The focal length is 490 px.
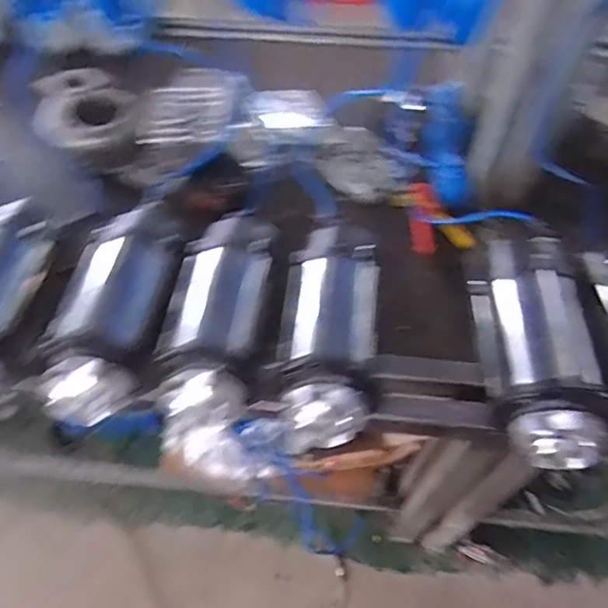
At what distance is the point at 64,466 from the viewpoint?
1.251m

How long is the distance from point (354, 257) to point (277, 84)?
1219mm

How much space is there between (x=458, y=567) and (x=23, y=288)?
1.216 meters

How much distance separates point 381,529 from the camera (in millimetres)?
1349

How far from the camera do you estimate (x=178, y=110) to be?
101.5 centimetres

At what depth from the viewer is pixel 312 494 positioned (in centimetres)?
118.3

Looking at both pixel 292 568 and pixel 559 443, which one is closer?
pixel 559 443

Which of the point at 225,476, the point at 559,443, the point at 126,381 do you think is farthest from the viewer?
the point at 225,476

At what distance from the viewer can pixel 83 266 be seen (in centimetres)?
70.5

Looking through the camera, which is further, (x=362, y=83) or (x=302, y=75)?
(x=302, y=75)

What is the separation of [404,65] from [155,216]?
2.529 feet

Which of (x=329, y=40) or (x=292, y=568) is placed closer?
(x=292, y=568)

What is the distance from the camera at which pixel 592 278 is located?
67.3cm

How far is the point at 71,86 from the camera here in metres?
1.010

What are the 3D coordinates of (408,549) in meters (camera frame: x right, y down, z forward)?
(0.279, 0.654, 1.311)

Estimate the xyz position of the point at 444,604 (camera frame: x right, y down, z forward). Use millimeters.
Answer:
(355, 760, 1244)

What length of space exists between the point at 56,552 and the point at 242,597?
475 mm

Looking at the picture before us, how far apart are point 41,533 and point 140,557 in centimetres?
25.1

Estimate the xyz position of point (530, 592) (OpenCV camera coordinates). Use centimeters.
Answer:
(57.8, 73.7, 125.4)

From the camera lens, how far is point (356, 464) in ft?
4.067

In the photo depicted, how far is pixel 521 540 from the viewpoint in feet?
4.250

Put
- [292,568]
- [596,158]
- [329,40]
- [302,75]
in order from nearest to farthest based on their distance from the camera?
[596,158]
[292,568]
[329,40]
[302,75]

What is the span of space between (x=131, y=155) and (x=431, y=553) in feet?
3.991
